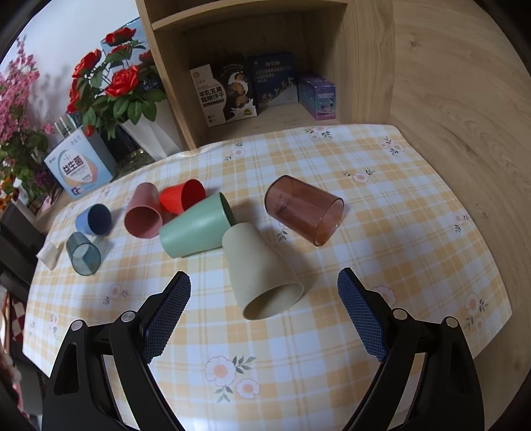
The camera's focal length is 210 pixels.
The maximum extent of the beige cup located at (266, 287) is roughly 4.8 inches.
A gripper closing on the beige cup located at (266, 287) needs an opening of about 2.4 inches.
